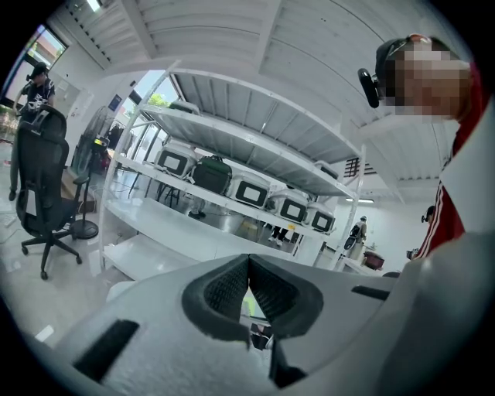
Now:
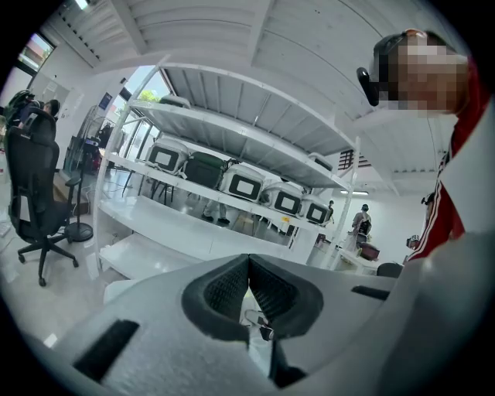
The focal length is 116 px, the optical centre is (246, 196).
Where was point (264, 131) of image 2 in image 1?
[271, 138]
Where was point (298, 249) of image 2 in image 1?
[303, 257]
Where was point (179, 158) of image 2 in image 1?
[187, 163]
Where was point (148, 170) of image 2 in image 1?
[156, 174]
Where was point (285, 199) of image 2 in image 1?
[290, 206]
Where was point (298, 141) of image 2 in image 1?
[305, 148]
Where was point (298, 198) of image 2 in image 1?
[304, 206]
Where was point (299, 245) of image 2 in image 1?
[303, 253]
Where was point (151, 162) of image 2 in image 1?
[159, 166]
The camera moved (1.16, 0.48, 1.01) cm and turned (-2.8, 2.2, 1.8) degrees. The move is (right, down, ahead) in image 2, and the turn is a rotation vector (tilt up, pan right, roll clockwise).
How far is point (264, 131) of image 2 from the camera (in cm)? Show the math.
Match in image 1: (271, 138)
Lens distortion: too large to triangulate
Depth ~ 127.8 cm
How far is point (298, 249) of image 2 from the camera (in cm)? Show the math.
Match in image 1: (303, 257)
Lens distortion: too large to triangulate
Depth ~ 134.2 cm
